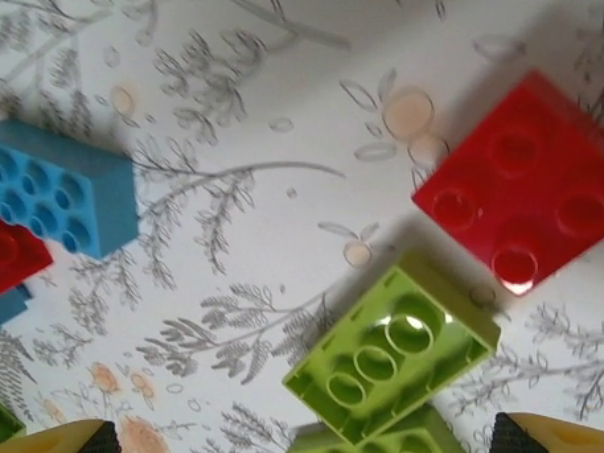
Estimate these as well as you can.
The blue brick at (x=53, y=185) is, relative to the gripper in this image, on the left.
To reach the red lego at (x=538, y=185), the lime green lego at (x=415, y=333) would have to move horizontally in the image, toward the right.
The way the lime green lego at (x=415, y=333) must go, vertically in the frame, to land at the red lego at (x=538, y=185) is up.
